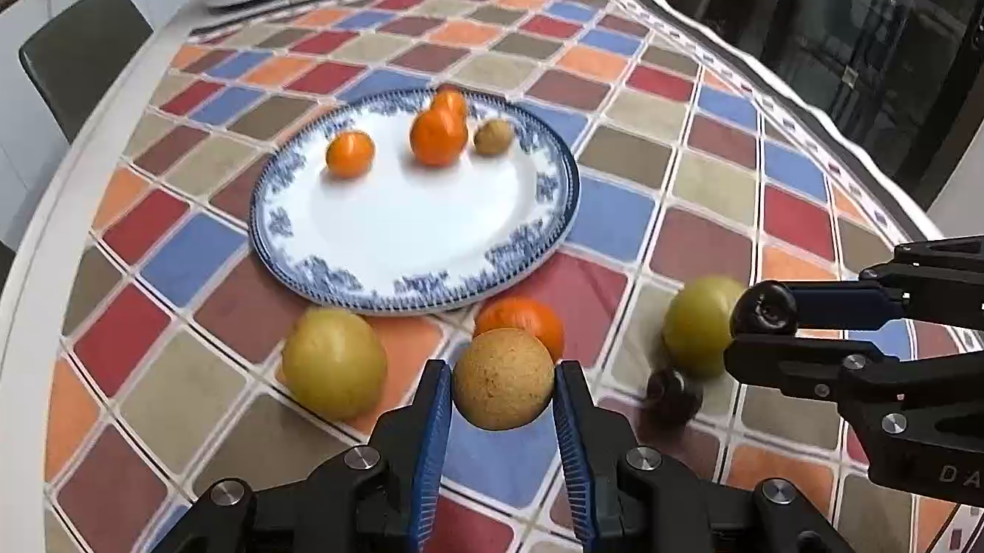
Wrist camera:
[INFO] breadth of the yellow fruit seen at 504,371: 1 in
